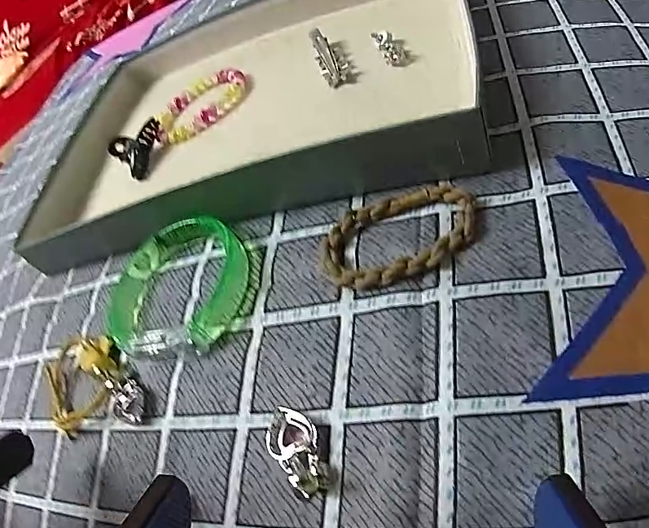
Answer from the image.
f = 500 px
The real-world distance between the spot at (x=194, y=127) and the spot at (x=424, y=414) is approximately 24 cm.
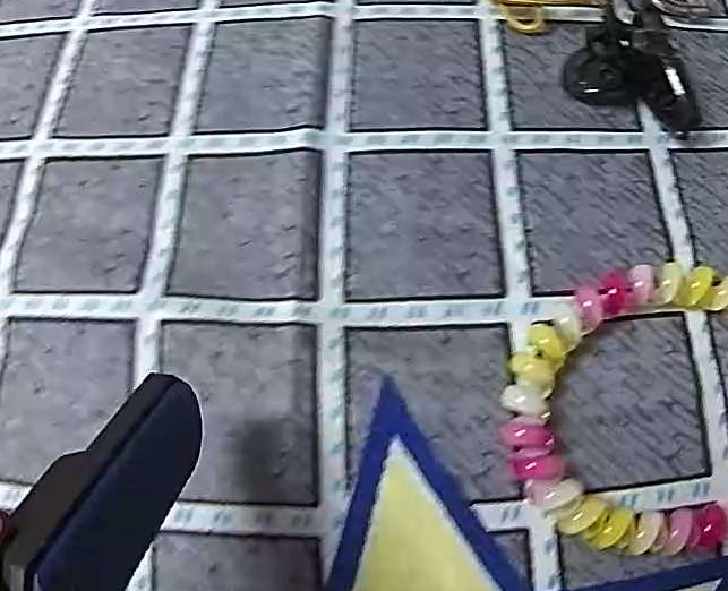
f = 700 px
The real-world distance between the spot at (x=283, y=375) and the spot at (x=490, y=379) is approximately 4 cm.
